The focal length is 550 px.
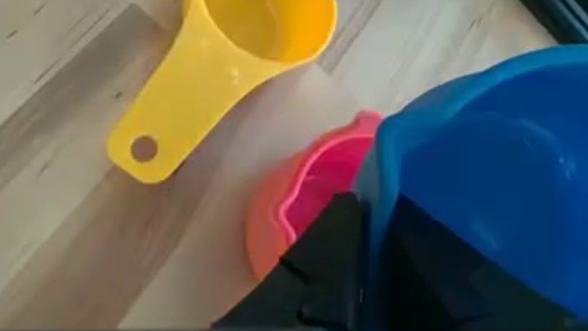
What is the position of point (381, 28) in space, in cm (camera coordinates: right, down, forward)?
(5.4, -8.5, 33.2)

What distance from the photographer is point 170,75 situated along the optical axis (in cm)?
22.3

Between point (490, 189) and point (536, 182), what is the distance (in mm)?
11

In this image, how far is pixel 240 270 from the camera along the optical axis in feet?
0.858

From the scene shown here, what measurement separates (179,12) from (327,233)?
8.39 inches

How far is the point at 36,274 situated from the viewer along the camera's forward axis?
22.3 centimetres

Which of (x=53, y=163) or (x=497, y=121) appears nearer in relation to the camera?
(x=497, y=121)

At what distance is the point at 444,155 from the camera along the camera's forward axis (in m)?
0.126

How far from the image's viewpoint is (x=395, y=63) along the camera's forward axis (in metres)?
0.332

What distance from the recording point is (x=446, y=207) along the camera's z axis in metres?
0.129

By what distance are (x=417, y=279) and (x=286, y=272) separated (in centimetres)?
1.7

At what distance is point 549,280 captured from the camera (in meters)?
0.132

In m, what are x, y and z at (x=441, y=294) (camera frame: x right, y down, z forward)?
(0.018, 0.015, 0.066)

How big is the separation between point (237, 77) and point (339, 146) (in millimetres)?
53

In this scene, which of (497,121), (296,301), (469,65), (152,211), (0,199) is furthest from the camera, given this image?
(469,65)

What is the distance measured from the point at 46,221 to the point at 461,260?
195mm

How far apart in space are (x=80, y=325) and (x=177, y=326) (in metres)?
0.039

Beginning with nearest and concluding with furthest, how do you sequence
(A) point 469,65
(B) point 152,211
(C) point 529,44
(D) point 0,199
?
(D) point 0,199
(B) point 152,211
(A) point 469,65
(C) point 529,44

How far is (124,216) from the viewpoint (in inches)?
9.53

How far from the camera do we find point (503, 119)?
12.7 centimetres

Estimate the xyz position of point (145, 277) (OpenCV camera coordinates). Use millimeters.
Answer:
(-63, 47, 242)

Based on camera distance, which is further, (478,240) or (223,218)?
(223,218)

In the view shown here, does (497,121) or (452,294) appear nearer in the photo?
(452,294)
